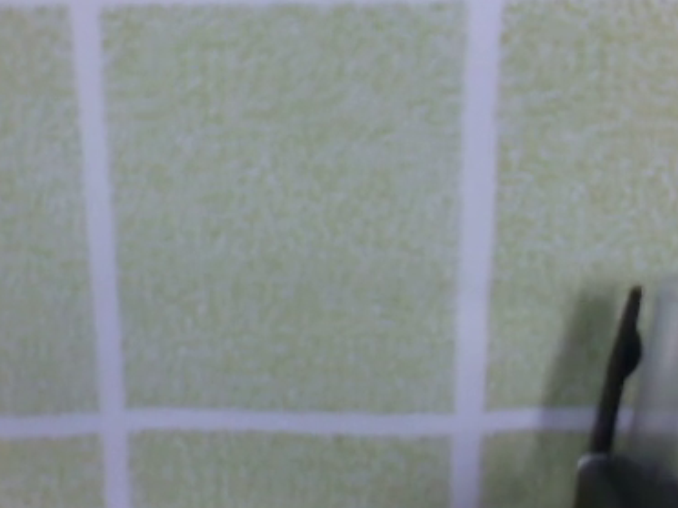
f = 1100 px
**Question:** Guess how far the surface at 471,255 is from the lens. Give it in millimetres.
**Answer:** I'd estimate 126 mm.

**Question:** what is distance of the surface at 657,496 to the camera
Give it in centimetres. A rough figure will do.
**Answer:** The surface at 657,496 sits about 10 cm away.

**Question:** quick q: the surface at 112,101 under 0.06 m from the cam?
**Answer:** nope

